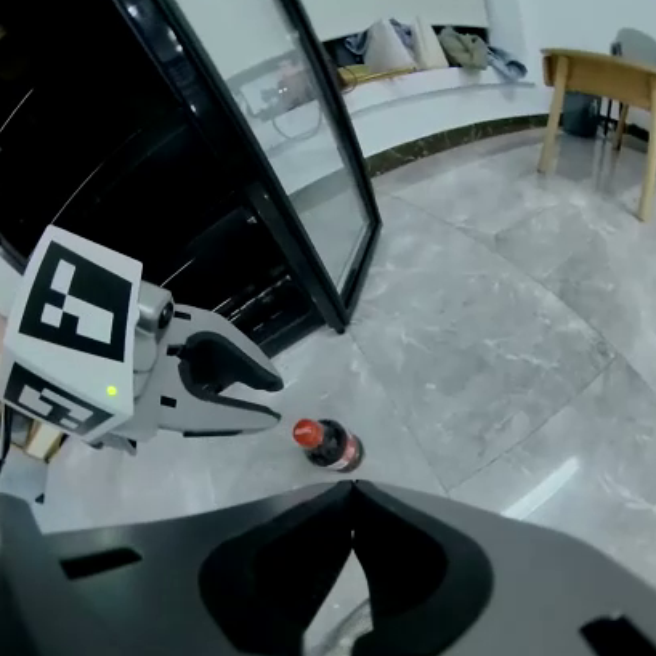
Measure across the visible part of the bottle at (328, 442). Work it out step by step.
Physical span ≈ 6.1 cm
Opposite edges: (313, 462), (342, 425)
Span in pixels = √((342 − 313)² + (462 − 425)²) = 47 px
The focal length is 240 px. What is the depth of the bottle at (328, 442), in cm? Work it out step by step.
Depth = focal length × physical span ÷ span in pixels = 240 × 6.1 ÷ 47 = 31.1 cm
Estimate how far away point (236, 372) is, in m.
0.212
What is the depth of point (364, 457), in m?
0.388
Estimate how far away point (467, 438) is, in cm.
35.3
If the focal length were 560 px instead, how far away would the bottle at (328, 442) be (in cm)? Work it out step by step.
Depth = focal length × physical span ÷ span in pixels = 560 × 6.1 ÷ 47 = 72.7 cm
